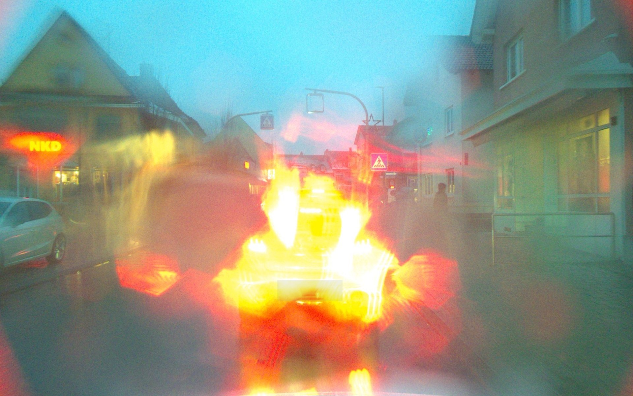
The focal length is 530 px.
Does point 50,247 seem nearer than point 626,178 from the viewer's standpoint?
No

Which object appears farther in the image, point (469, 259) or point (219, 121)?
point (219, 121)

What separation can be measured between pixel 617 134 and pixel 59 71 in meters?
34.9

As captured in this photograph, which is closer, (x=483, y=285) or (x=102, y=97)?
(x=483, y=285)

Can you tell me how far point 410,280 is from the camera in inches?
367

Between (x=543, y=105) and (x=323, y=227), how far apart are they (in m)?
8.44

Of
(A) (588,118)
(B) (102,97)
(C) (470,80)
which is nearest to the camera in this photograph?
(A) (588,118)

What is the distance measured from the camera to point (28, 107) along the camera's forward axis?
3476 cm

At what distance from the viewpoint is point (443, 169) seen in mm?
26274

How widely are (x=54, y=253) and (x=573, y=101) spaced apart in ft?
37.5

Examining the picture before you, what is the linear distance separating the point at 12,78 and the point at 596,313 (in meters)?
38.0

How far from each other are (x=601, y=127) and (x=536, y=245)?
3.34 metres

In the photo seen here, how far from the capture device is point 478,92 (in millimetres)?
23172

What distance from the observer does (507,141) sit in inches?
693

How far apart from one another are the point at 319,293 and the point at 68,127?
34.6 metres

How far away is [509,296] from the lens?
7.58 m

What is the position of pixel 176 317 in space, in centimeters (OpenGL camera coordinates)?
(-182, -146, -666)

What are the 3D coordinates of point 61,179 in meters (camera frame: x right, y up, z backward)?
(-16.90, 0.95, -34.51)

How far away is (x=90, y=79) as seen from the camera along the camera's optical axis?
3577 centimetres

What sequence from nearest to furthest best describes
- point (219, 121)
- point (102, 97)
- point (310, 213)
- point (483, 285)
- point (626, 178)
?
point (310, 213) < point (483, 285) < point (626, 178) < point (219, 121) < point (102, 97)

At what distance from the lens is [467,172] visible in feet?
76.1

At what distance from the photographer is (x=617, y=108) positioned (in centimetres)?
1056

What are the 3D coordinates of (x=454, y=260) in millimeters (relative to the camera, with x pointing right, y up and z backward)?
(2886, -1350, -11532)
